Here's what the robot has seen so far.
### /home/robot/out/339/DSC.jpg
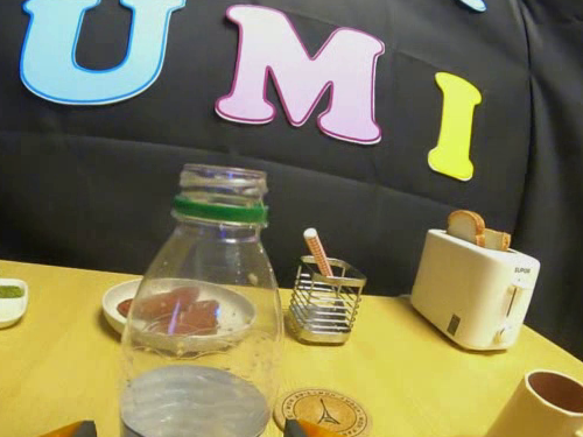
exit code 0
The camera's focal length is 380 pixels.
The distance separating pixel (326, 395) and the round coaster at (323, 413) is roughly 3.7 cm.
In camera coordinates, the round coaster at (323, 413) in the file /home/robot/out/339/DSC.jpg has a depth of 30.3 cm.
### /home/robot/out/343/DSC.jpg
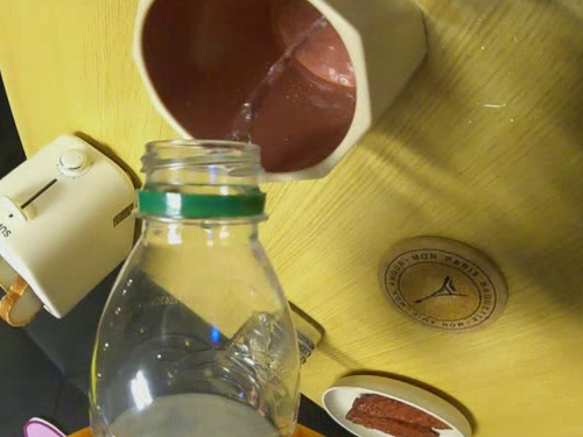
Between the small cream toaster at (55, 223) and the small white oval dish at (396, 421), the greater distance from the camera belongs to the small white oval dish.
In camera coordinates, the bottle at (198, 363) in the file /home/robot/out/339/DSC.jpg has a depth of 11.6 cm.
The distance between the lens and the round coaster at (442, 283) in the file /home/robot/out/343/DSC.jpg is 27.2 cm.
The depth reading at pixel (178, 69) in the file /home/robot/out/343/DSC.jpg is 13.5 cm.
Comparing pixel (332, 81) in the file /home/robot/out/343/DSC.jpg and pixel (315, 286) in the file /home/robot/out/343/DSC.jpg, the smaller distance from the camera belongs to pixel (332, 81) in the file /home/robot/out/343/DSC.jpg.
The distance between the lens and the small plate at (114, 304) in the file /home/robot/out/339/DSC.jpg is 45.1 cm.
